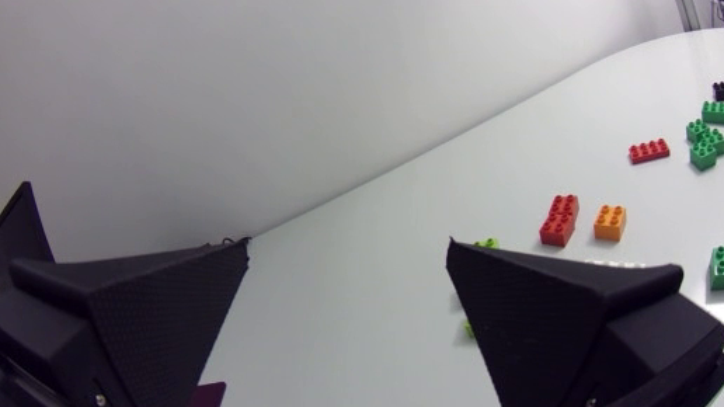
Depth to the surface at (459,323), please. Reply in plain English.
=> The depth of the surface at (459,323) is 0.291 m.
Pick the nearer of the surface at (517,396) and the surface at (223,215). Reply in plain English.
=> Of the surface at (517,396) and the surface at (223,215), nearest the camera position is the surface at (517,396).
Tell me the distance from the viewpoint to the surface at (505,63). Reply in plain English.
=> The surface at (505,63) lies at roughly 0.719 m from the camera.
distance from camera to the surface at (585,124)? Reply in plain English.
=> The depth at the surface at (585,124) is 0.466 m.
Pick the farther one: the surface at (198,145) or the surface at (578,184). Reply in plain English.
=> Ranking the surface at (198,145) and the surface at (578,184) by depth, the farther comes out as the surface at (198,145).
The surface at (585,124) from the surface at (517,396), distance? Reply in plain English.
=> Straight-line distance, the surface at (585,124) to the surface at (517,396): 0.572 m.
